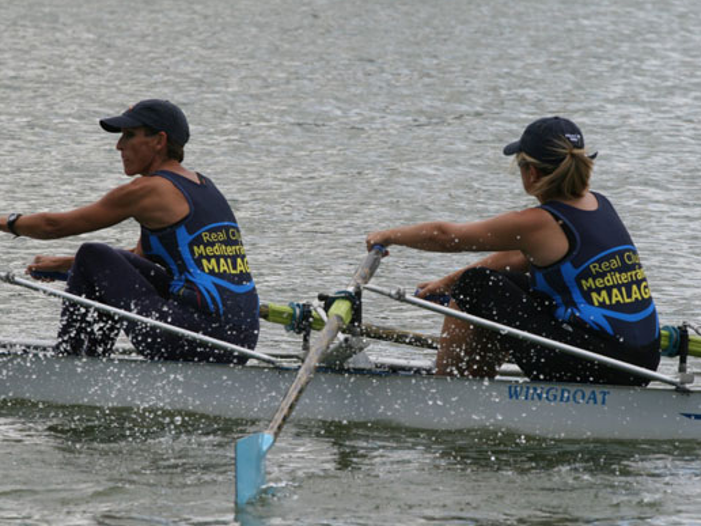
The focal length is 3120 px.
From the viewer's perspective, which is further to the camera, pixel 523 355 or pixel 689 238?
pixel 689 238

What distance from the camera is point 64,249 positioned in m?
32.3

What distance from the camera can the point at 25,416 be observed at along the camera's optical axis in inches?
785

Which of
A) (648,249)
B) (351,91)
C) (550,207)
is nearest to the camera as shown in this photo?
(550,207)

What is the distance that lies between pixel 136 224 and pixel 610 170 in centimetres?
950

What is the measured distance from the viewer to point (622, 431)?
726 inches

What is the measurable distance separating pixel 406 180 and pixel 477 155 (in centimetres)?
426

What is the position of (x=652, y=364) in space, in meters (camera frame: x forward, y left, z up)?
(18.40, -1.78, -0.60)

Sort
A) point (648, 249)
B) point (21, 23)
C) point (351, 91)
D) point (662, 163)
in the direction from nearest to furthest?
point (648, 249) < point (662, 163) < point (351, 91) < point (21, 23)

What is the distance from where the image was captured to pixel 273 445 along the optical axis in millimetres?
17499

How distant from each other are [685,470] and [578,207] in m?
1.65

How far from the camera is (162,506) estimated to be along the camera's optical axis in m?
16.3

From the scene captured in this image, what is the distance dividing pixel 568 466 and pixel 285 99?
3699cm

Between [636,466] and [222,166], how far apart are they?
81.2ft

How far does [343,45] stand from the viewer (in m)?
70.9

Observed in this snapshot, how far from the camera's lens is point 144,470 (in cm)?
1770

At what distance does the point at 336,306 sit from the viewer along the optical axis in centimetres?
1841

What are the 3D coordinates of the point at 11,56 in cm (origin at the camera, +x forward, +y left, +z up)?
(6432, 699, 426)

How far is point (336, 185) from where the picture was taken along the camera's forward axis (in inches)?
1569

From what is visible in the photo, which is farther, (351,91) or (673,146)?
(351,91)

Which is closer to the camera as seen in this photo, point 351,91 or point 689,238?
point 689,238

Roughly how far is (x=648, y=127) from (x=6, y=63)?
16.6 meters

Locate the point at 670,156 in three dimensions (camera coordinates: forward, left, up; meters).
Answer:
(44.62, -4.58, 1.52)
